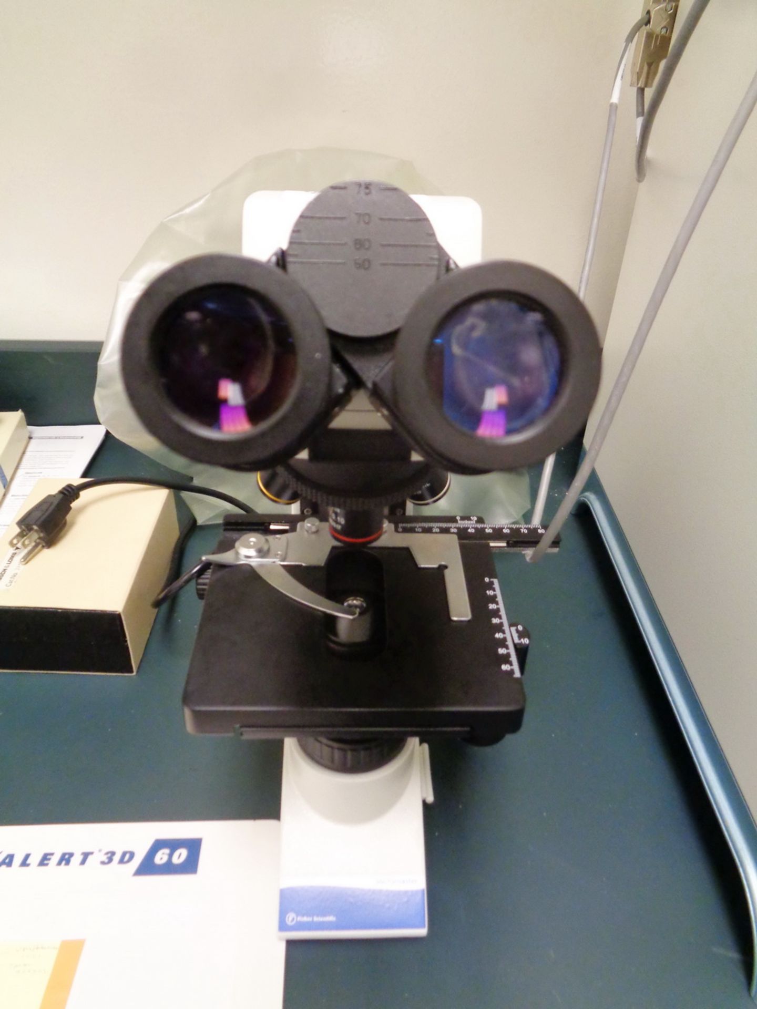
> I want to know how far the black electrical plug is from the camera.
Looks like 34.1 cm.
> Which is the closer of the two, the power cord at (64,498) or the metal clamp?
The metal clamp, by the look of it.
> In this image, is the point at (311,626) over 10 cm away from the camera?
yep
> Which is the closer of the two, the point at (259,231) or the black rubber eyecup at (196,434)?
The black rubber eyecup at (196,434), it seems.
